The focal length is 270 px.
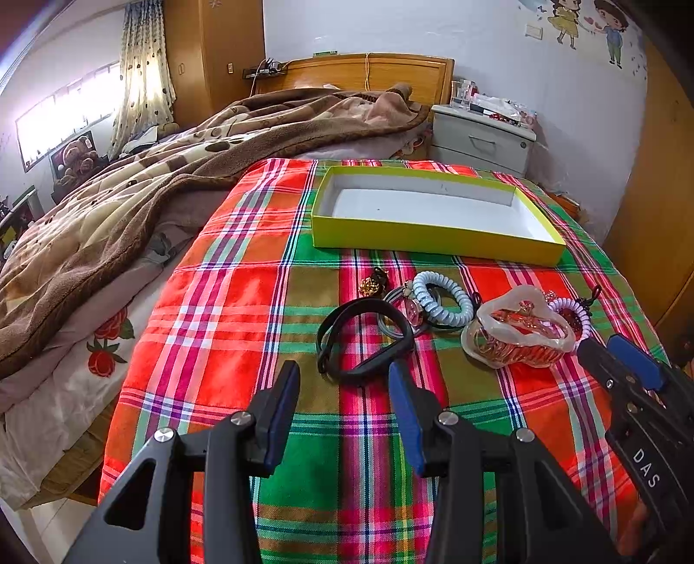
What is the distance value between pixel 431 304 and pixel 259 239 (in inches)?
7.38

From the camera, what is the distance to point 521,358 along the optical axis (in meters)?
0.151

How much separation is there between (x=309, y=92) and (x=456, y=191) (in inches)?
50.68

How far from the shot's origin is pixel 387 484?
0.115 m

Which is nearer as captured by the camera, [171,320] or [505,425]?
[505,425]

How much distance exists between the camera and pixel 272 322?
0.193m

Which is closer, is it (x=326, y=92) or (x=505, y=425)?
(x=505, y=425)

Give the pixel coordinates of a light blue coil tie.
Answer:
(441, 301)

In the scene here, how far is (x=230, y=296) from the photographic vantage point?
20.9cm

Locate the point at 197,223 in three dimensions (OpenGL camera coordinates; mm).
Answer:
(-284, 145, -449)

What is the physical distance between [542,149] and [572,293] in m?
1.089

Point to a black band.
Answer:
(360,336)

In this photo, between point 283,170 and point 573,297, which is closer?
point 573,297

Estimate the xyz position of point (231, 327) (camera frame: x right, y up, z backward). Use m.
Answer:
(-0.084, -0.022, -0.188)

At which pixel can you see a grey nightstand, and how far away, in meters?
(481,139), 0.747 meters

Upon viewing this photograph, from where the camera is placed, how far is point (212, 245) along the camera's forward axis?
0.854 ft

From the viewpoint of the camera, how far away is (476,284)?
217 millimetres

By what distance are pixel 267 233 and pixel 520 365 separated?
268 mm

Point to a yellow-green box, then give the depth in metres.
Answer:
(434, 241), 0.240 metres

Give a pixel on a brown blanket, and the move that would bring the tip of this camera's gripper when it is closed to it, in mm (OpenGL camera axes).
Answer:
[130,208], offset (-502, 248, -324)

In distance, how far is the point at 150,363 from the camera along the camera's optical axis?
16.1 cm

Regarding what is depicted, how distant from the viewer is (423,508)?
105mm

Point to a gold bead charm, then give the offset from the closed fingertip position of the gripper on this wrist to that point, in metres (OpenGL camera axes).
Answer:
(371, 284), offset (0.022, 0.045, -0.075)
